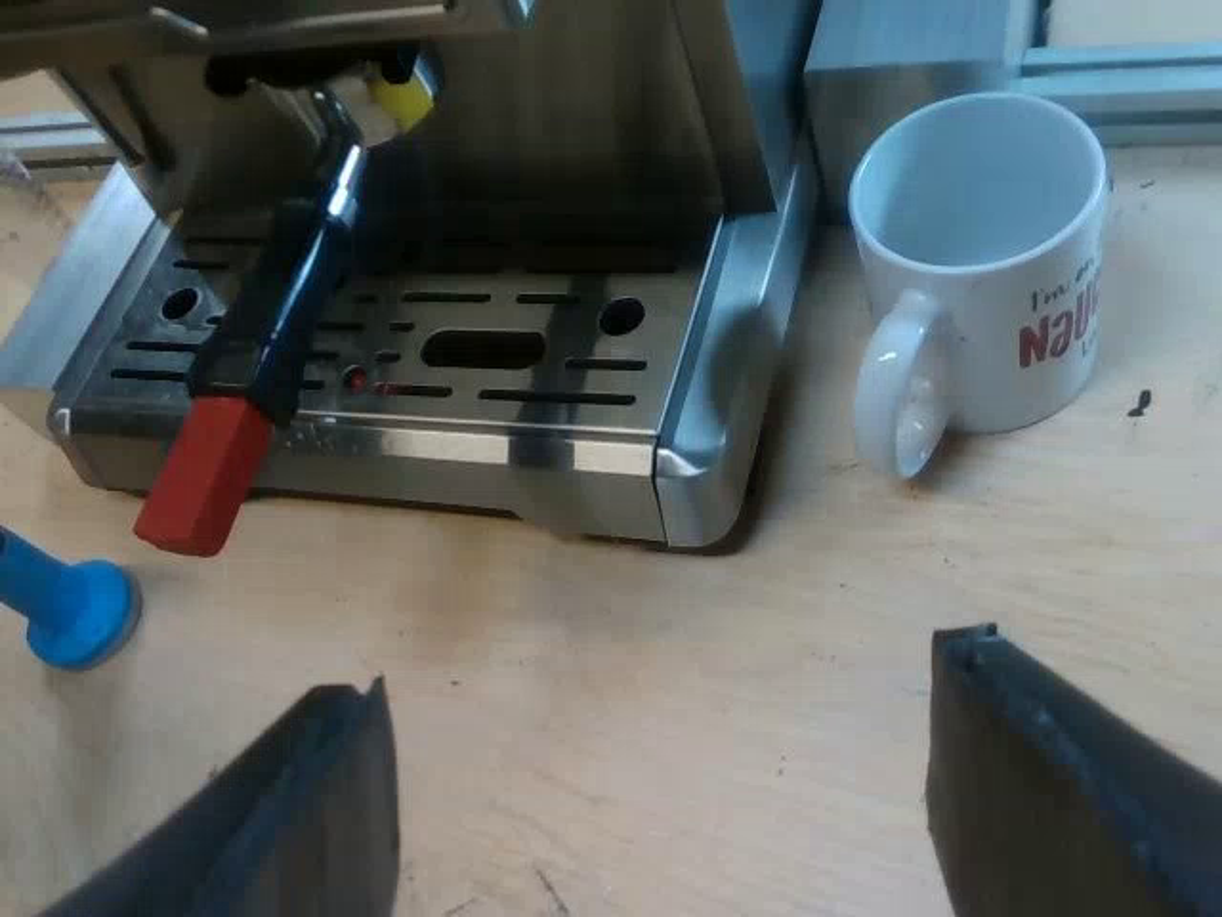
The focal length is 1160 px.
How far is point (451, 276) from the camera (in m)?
0.496
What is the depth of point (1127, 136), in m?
0.494
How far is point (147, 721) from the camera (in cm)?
49.0
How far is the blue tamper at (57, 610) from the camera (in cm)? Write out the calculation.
Real size ~ 4.3 cm
Endpoints: (42, 657), (72, 565)
Size in the image = sqrt((72 - 42)**2 + (657 - 565)**2) = 97 px
Distance = focal length * real size / size in the image = 1160 * 4.3 / 97 = 51.4 cm
